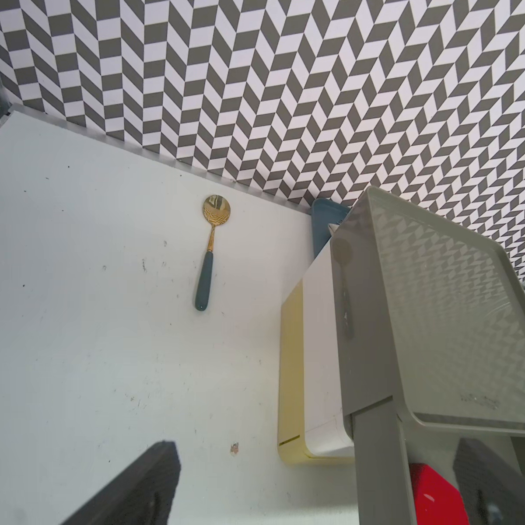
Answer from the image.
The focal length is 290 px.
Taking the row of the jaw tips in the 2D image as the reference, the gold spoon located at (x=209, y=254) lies above it.
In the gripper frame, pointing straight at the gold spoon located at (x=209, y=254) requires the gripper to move down.
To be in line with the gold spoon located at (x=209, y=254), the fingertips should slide 13.3 cm left.
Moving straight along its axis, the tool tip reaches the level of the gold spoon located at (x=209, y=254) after 32.7 cm.
